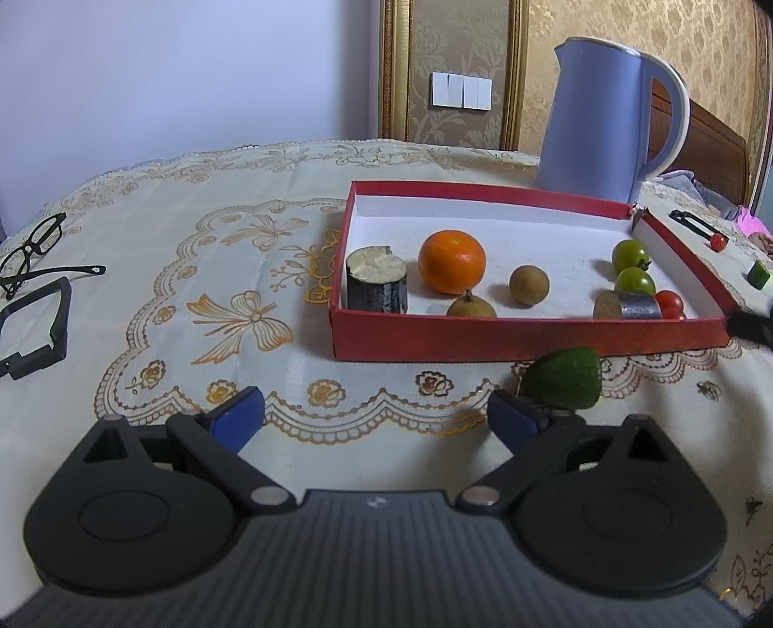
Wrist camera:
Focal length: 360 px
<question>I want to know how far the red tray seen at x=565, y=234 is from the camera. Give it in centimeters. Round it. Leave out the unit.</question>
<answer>31</answer>
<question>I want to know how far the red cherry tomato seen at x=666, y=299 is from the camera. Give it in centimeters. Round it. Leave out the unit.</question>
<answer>20</answer>
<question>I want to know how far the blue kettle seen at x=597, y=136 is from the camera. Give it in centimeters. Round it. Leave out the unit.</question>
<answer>34</answer>
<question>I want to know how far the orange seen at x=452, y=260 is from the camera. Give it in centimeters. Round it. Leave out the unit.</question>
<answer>21</answer>
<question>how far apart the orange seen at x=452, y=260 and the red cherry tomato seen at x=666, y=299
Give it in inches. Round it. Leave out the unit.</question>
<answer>7</answer>
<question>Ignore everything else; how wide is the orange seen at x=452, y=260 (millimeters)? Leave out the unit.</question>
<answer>41</answer>
